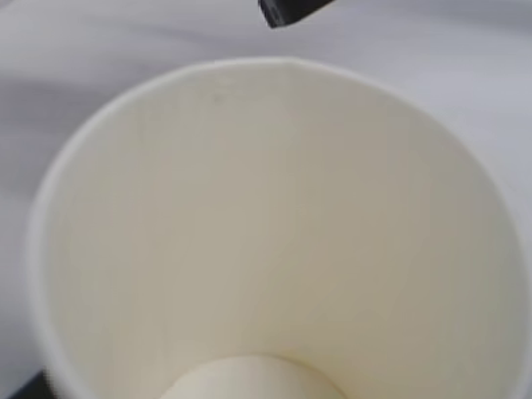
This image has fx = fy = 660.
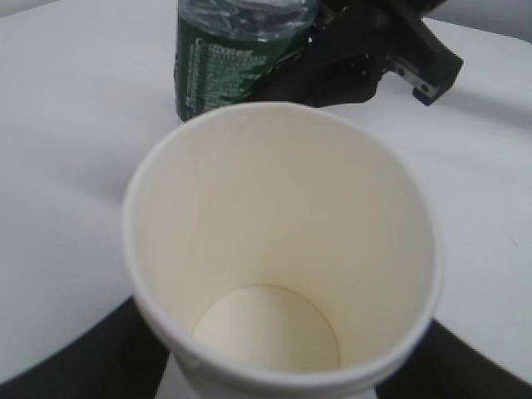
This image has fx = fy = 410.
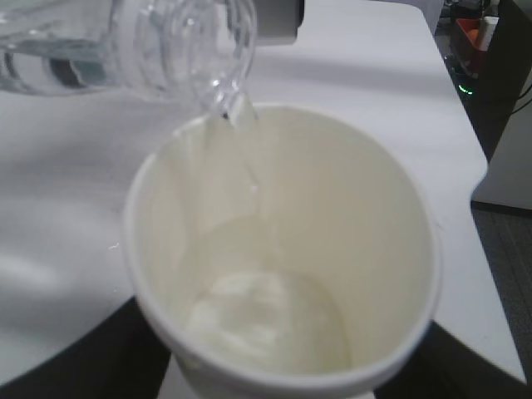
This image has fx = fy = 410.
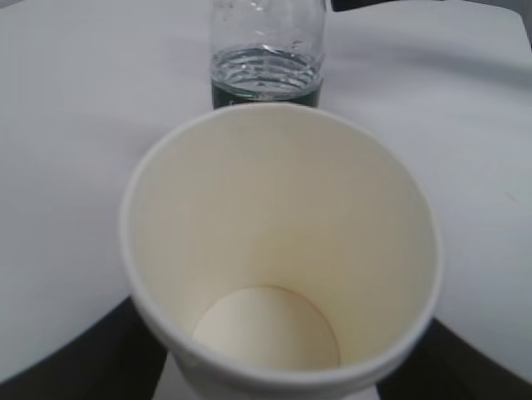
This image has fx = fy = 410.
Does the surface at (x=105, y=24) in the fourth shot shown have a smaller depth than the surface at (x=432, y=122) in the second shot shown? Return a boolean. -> false
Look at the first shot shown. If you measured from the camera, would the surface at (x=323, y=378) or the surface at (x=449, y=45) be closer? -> surface at (x=323, y=378)
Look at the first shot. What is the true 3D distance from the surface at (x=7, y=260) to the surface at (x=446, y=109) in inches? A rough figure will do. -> 7
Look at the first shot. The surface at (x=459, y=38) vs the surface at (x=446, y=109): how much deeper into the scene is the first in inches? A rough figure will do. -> 2
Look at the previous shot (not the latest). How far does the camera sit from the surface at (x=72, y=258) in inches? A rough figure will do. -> 8
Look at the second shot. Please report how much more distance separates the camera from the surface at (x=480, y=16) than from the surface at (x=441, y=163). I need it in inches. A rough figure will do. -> 12
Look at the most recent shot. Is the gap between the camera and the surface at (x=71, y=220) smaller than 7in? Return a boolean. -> false
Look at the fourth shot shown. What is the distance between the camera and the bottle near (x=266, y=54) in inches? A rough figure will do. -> 8
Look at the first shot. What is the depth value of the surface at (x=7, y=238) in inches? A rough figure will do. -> 8
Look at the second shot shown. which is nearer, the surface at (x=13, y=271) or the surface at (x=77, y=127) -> surface at (x=13, y=271)
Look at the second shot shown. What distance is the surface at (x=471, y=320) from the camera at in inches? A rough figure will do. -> 8
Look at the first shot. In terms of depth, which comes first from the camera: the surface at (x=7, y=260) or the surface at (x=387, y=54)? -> surface at (x=7, y=260)
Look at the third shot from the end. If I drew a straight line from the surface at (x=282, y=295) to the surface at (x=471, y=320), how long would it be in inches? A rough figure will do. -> 4
